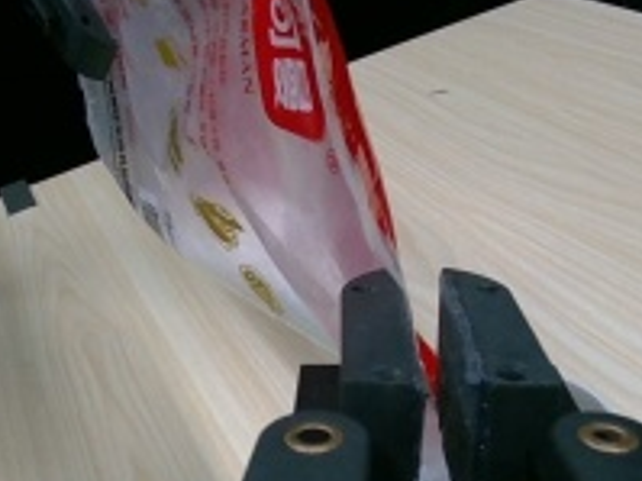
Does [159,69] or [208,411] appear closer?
[159,69]

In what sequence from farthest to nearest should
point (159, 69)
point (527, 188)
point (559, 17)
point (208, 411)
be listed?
1. point (559, 17)
2. point (527, 188)
3. point (208, 411)
4. point (159, 69)

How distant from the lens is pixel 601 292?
0.34 meters

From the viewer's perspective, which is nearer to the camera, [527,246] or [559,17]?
[527,246]

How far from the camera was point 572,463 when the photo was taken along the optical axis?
65 mm

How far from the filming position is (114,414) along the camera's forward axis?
33.1 centimetres

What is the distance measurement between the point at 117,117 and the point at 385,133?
29.6 centimetres

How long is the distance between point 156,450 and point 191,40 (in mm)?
198

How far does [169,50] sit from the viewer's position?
18.8cm

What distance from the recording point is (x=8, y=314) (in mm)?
411

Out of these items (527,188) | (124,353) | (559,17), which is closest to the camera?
(124,353)

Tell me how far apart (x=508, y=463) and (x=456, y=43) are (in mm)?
587

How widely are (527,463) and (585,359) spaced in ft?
0.82

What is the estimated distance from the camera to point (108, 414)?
33.2cm

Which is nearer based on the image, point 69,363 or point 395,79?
point 69,363

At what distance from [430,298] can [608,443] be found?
0.29m

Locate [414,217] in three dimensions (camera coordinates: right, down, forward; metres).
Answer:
(0.056, -0.013, 0.418)

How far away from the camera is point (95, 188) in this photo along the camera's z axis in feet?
1.70

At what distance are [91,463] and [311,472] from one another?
0.905 feet

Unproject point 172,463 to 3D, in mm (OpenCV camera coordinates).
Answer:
(-64, 96, 301)

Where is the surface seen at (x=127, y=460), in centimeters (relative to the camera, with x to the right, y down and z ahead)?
(-8.5, 9.7, 30.7)

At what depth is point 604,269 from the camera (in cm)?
35.1

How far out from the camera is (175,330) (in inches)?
14.67
